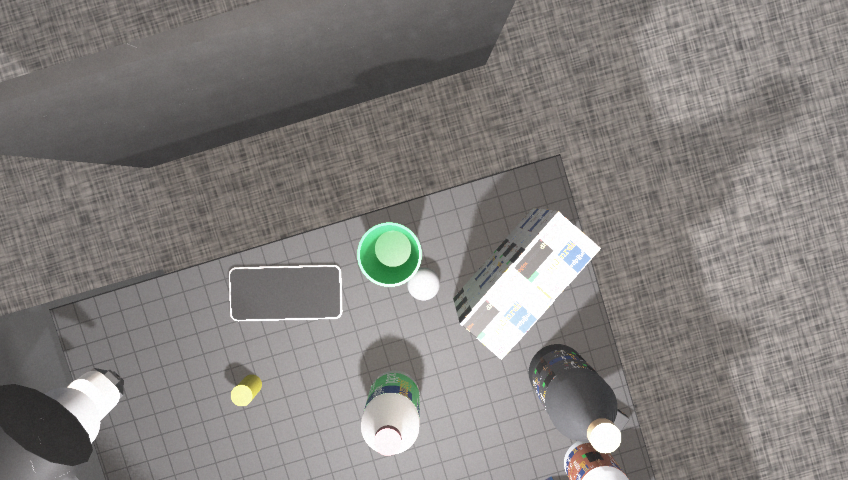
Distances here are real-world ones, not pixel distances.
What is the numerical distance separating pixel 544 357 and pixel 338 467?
316 millimetres

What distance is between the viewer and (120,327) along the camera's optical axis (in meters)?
1.11

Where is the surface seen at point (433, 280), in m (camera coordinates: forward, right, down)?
(1.071, 0.012, 0.052)

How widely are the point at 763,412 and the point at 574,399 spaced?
1045 millimetres

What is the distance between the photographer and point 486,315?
2.932 feet

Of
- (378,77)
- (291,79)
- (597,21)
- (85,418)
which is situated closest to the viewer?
(85,418)

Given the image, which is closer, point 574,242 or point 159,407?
point 574,242

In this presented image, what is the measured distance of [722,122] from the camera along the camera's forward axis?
5.667ft

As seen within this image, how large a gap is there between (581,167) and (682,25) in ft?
1.17

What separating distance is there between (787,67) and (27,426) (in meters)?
1.57

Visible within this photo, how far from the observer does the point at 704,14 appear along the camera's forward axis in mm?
1715

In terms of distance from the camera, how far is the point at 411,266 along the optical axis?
1035 millimetres

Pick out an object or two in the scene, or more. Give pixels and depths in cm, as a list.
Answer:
- box [522, 279]: 89.1 cm
- phone [285, 292]: 110.2 cm

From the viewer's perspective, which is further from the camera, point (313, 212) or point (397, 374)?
point (313, 212)

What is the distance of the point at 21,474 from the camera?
681 mm

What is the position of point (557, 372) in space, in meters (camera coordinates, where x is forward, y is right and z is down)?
(0.970, 0.155, 0.154)

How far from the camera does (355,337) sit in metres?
1.11

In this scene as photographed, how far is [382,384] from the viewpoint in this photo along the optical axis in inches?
41.11
